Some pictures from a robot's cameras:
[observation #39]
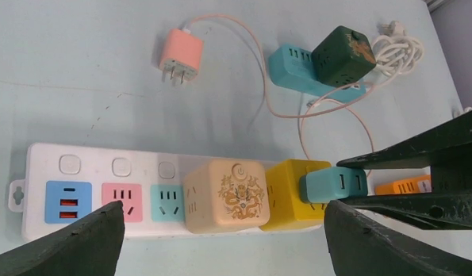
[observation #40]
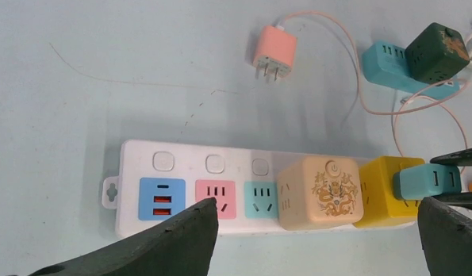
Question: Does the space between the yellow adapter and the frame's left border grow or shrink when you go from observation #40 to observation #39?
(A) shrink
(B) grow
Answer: A

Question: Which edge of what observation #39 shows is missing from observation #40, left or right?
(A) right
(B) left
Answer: A

